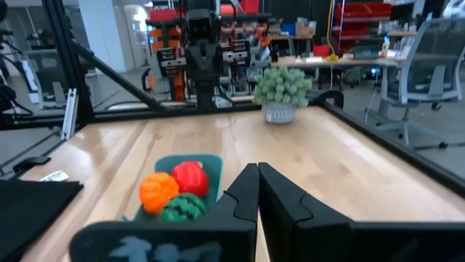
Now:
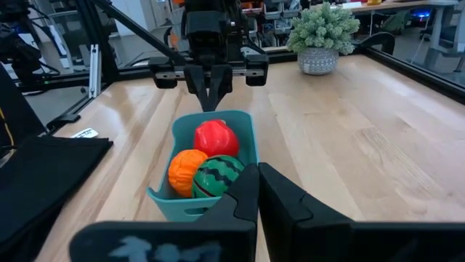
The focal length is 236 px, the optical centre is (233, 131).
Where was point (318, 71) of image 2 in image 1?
[279, 121]
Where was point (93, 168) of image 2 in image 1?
[61, 211]
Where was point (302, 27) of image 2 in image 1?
[264, 84]
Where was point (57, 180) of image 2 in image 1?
[22, 224]
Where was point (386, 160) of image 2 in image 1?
[329, 202]
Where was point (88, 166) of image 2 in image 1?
[56, 209]
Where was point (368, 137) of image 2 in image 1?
[316, 181]
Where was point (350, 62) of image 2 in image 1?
[307, 113]
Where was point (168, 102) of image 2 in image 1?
[141, 146]
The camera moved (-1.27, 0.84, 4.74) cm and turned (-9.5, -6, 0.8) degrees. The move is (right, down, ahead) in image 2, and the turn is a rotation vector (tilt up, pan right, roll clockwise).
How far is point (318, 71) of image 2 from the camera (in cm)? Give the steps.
Match in image 1: (279, 121)
Lens distortion: small
With the camera's turn undone = (279, 121) rotated by (9.5, 6, -0.8) degrees = (306, 79)
Shift in x = 306 - 318 = -12 px
Pixels from centre = 306 - 233 = 73 px
Depth = (focal length * move right - pixels from centre * move ahead) / shift = (236 * (-1.27) - 73 * 4.74) / (-12) = (-299.72 - 346.02) / (-12) = -645.74 / (-12) = 53.8 cm
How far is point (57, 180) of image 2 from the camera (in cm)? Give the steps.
Match in image 1: (22, 224)
Lens distortion: small
With the camera's turn undone = (22, 224) rotated by (9.5, 6, -0.8) degrees = (72, 178)
Shift in x = 72 - 57 = 15 px
Pixels from centre = 72 - 233 = -161 px
Depth = (focal length * move right - pixels from centre * move ahead) / shift = (236 * (-1.27) - (-161) * 4.74) / 15 = (-299.72 - (-763.14)) / 15 = 463.42 / 15 = 30.9 cm
